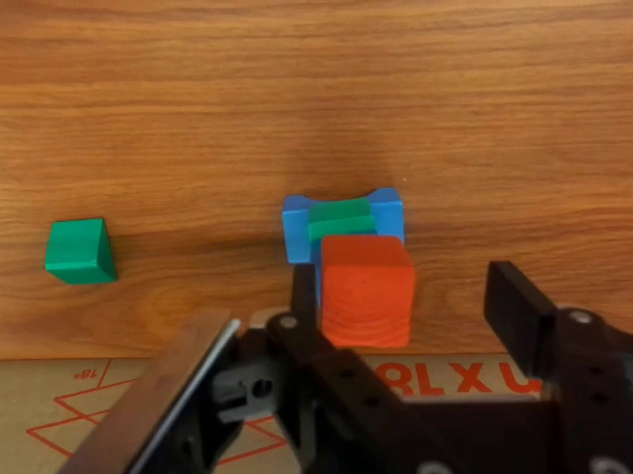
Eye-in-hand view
Pixel (579, 35) has a depth from the camera of 0.236 metres.
The direct distance between pixel (100, 283) and the green wedge at (77, 251) works out to 0.032 metres.
The 3D distance between pixel (579, 35) and pixel (413, 372) comes to 0.209 metres.
Comparing pixel (213, 91) with pixel (413, 372), the nearer to the camera is pixel (213, 91).
The image puts the green wedge at (77, 251) at a depth of 0.269 metres.
